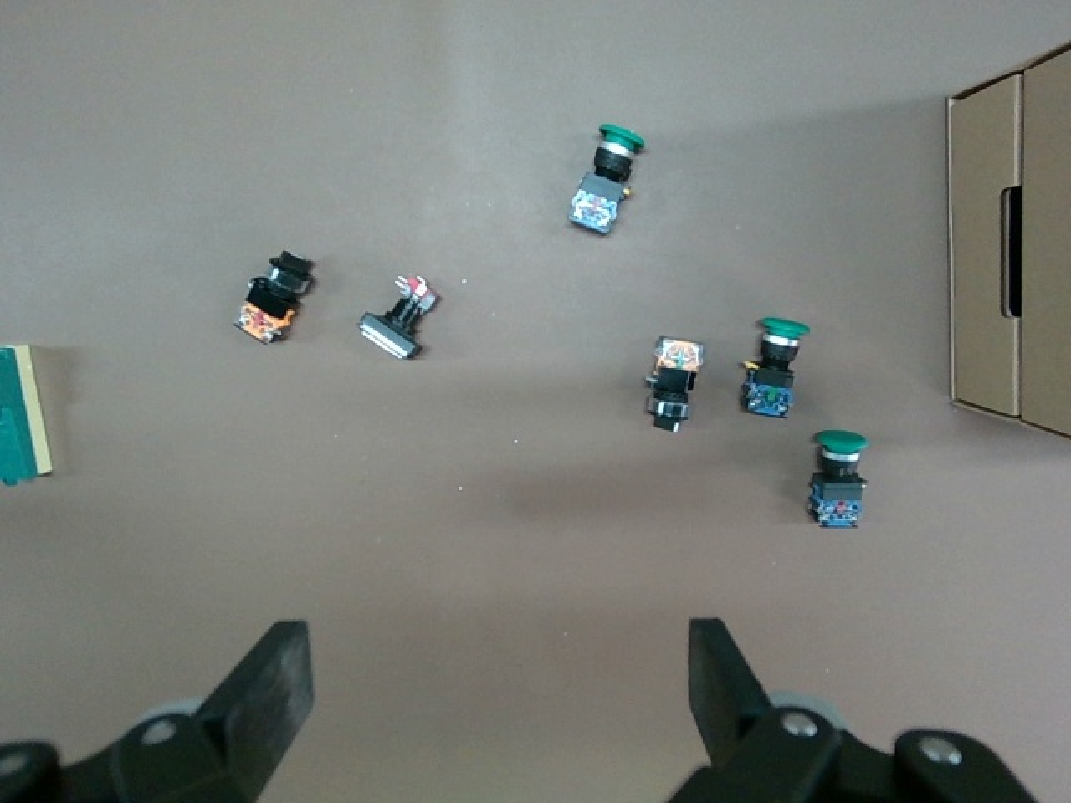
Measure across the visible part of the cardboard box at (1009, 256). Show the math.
True size ≈ 23.9 cm
Opposite edges: (1009, 74), (1009, 415)
Size in the image = 415 - 74 = 341 px
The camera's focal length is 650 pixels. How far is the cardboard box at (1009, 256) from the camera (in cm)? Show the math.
Depth = focal length * true size / size in the image = 650 * 23.9 / 341 = 45.6 cm
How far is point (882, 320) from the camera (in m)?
0.542
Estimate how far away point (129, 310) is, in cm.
57.9
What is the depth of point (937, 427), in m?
0.557
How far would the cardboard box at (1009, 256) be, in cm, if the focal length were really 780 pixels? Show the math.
Depth = focal length * true size / size in the image = 780 * 23.9 / 341 = 54.7 cm
